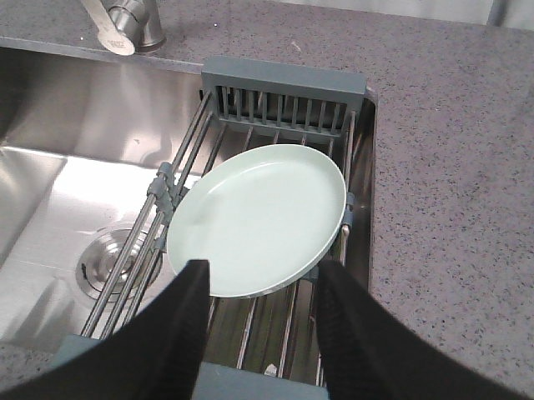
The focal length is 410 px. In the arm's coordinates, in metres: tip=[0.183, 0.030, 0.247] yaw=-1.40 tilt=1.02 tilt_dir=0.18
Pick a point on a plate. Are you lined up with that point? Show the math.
Plate: at (262, 217)
Where the gripper would land if it went straight down: (263, 394)
Error right in the image ≈ -0.001 m
Error up in the image ≈ 0.158 m
Image right, in the arm's axes = (cos(yaw), sin(yaw)) = (cos(-1.40), sin(-1.40)) = (0.170, -0.985)
Image up, in the arm's axes = (-sin(yaw), cos(yaw)) = (0.985, 0.170)
Move = error right · image right + error up · image up = -0.001 · (0.170, -0.985) + 0.158 · (0.985, 0.170) = (0.155, 0.028) m
Target = tip + move = (0.183, 0.030) + (0.155, 0.028) = (0.338, 0.058) m
Distance to move = √(0.155² + 0.028²) = 0.158 m
Lined up (within 0.02 m)? 0.158 ≥ 0.02, so no
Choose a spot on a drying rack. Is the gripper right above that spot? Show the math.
Drying rack: at (282, 103)
Where the gripper would land if it went straight down: (263, 394)
Error right in the image ≈ 0.019 m
Error up in the image ≈ 0.307 m
Image right, in the arm's axes = (cos(yaw), sin(yaw)) = (cos(-1.40), sin(-1.40)) = (0.170, -0.985)
Image up, in the arm's axes = (-sin(yaw), cos(yaw)) = (0.985, 0.170)
Move = error right · image right + error up · image up = 0.019 · (0.170, -0.985) + 0.307 · (0.985, 0.170) = (0.306, 0.033) m
Target = tip + move = (0.183, 0.030) + (0.306, 0.033) = (0.489, 0.063) m
Distance to move = √(0.306² + 0.033²) = 0.308 m
Lined up (within 0.02 m)? 0.308 ≥ 0.02, so no
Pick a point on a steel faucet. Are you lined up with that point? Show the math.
Steel faucet: at (130, 29)
Where the gripper would land if it went straight down: (263, 394)
Error right in the image ≈ -0.142 m
Error up in the image ≈ 0.343 m
Image right, in the arm's axes = (cos(yaw), sin(yaw)) = (cos(-1.40), sin(-1.40)) = (0.170, -0.985)
Image up, in the arm's axes = (-sin(yaw), cos(yaw)) = (0.985, 0.170)
Move = error right · image right + error up · image up = -0.142 · (0.170, -0.985) + 0.343 · (0.985, 0.170) = (0.314, 0.198) m
Target = tip + move = (0.183, 0.030) + (0.314, 0.198) = (0.497, 0.228) m
Distance to move = √(0.314² + 0.198²) = 0.371 m
Lined up (within 0.02 m)? 0.371 ≥ 0.02, so no
